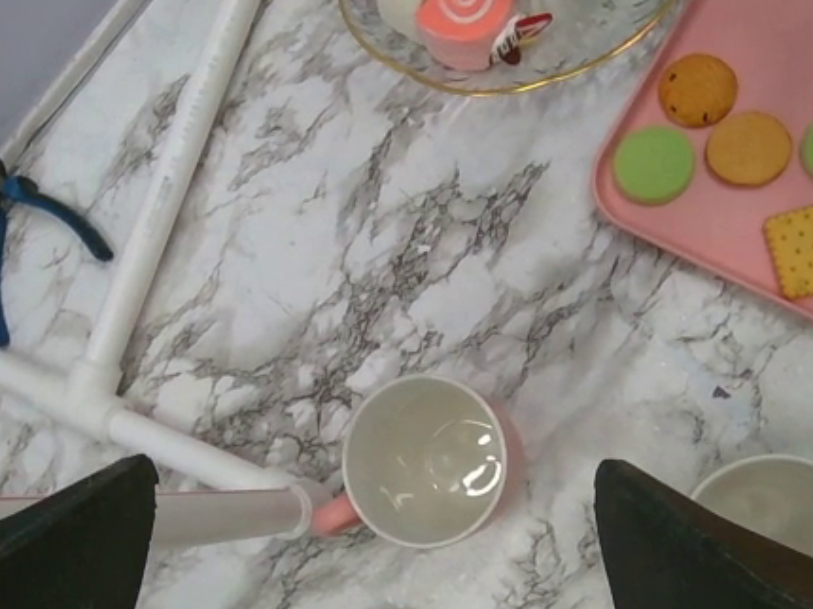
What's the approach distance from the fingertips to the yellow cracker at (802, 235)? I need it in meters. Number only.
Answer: 0.232
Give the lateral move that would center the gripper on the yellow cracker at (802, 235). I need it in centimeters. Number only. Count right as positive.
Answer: +21.9
